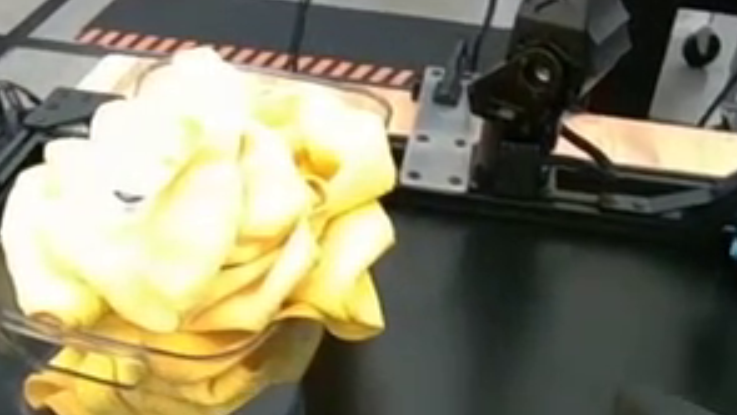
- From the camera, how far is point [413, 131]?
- Its depth is about 658 mm.
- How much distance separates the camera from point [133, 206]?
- Looks like 335 mm.
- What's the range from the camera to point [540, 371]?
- I'd say 484 mm.
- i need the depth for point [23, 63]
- Depth: 2483 mm.
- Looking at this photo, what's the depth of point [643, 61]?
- 973 mm from the camera.
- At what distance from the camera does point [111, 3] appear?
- Its depth is about 2835 mm.
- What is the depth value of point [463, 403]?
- Roughly 461 mm from the viewpoint.
